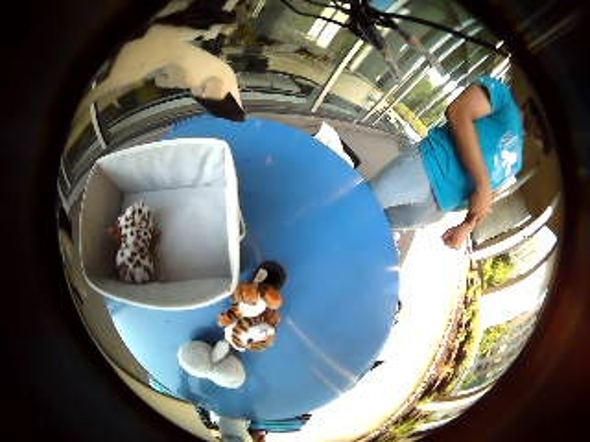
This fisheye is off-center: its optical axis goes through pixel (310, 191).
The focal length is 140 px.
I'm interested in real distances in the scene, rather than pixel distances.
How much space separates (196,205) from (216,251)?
11.7 centimetres

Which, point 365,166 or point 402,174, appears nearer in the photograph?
point 402,174

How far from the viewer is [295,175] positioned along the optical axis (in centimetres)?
43.2

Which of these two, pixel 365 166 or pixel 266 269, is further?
pixel 365 166

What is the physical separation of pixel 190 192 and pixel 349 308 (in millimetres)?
527

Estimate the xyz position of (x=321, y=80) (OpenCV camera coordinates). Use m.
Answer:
(0.211, -1.890, 1.607)

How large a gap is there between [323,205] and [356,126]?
236.8 cm

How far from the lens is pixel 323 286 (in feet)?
1.111

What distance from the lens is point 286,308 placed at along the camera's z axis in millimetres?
279

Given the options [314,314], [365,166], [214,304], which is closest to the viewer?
[214,304]

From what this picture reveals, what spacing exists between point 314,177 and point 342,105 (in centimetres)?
242.0

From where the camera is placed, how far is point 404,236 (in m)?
2.018

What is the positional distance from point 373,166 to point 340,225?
1969 mm

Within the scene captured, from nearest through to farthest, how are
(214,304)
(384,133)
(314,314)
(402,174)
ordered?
1. (214,304)
2. (314,314)
3. (402,174)
4. (384,133)

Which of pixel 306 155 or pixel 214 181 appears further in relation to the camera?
pixel 306 155

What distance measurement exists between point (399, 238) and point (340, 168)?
1.995 meters

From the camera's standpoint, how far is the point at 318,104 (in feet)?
4.977

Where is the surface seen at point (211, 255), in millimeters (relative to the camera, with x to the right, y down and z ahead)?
(-201, 101, 243)

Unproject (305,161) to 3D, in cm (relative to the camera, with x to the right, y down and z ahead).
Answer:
(-0.9, -15.8, 47.4)

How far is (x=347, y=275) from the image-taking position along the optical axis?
0.382 m

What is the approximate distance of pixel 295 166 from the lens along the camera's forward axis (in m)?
0.447

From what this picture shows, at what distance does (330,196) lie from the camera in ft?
1.524

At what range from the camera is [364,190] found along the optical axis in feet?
1.846
